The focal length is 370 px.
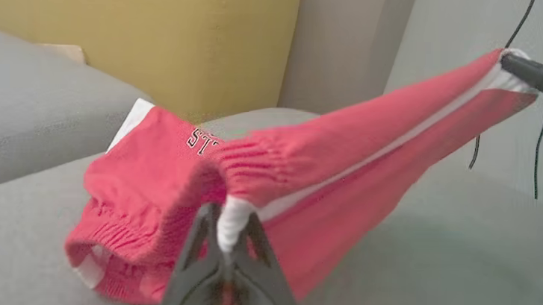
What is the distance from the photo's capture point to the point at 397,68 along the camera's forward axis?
1085mm

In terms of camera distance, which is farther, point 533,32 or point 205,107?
point 533,32

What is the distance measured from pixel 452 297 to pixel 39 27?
1.143 meters

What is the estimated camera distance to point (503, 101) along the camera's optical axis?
29.3cm

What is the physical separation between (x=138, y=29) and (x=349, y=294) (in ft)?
2.301

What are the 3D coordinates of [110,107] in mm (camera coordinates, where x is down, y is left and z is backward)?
(-79, 279, -613)

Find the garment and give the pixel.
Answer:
(315,158)

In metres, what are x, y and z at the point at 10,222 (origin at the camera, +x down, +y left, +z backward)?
(0.053, 0.199, -0.250)

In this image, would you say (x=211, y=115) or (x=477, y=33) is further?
(x=477, y=33)

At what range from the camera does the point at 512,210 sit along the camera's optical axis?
0.474 metres

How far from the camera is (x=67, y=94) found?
584 mm

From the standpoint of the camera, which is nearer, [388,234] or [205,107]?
[388,234]

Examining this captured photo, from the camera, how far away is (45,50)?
2.656 ft

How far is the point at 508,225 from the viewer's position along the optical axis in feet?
1.424

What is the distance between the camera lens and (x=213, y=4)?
2.203ft

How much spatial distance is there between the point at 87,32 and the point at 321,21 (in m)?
0.558

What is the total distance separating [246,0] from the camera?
0.702 m

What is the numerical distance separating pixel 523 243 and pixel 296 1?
66.0 centimetres
